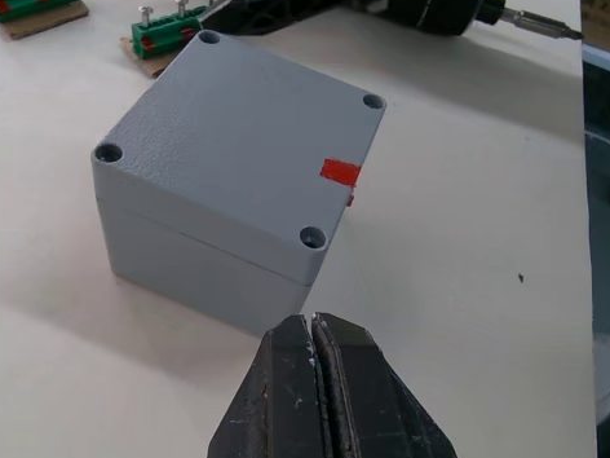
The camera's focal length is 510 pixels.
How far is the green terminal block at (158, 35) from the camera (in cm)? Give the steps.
Physical size ≈ 3.6 cm
Edges: (131, 43), (200, 25)
Apparent size = √((200 - 131)² + (43 - 25)²) = 71 px
Distance from the camera = focal length × physical size / apparent size = 510 × 3.6 / 71 = 25.9 cm
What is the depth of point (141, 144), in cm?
14.7
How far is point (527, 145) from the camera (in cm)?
27.0
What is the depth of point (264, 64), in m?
0.18
